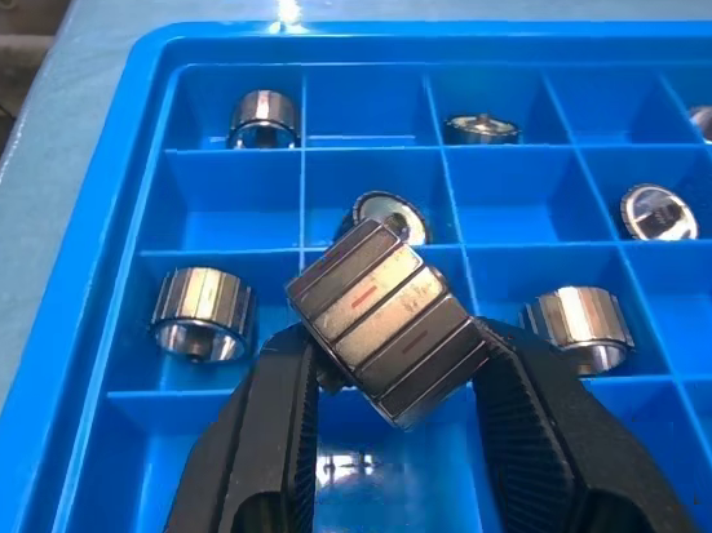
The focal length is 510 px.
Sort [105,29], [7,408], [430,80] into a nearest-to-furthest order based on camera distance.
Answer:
1. [7,408]
2. [430,80]
3. [105,29]

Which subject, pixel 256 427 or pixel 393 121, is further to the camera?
pixel 393 121

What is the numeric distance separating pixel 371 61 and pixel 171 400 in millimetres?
152

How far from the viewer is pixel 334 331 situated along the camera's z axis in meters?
0.09

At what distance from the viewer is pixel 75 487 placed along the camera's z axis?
4.28 inches

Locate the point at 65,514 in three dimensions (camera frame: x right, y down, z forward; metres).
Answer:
(-0.063, 0.054, 0.105)

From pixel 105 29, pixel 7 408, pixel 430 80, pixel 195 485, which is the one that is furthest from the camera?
pixel 105 29

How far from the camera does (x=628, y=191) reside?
0.20 m

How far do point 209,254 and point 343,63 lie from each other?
0.10 metres

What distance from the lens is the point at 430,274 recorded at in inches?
3.52

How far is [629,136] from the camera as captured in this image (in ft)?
0.79

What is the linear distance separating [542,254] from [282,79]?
0.12m

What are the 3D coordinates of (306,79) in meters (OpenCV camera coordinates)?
(-0.020, -0.077, 0.209)

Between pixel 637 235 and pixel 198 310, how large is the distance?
157 mm

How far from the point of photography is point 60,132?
0.25 m

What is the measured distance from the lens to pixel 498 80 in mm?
217

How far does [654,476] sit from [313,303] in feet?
0.18

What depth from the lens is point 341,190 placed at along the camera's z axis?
0.654ft

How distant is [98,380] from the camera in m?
0.12

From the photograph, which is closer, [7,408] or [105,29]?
[7,408]

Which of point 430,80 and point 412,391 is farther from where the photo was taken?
point 430,80

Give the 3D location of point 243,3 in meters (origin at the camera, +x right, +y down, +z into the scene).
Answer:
(-0.075, -0.176, 0.338)
